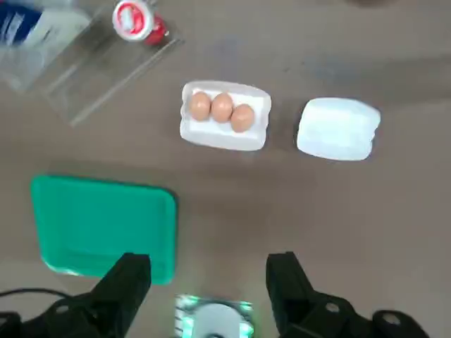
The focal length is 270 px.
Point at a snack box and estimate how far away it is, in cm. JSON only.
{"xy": [337, 129], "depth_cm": 54.8}
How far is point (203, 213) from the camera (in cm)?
64.2
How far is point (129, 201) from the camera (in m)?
0.638
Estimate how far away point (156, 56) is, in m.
0.530
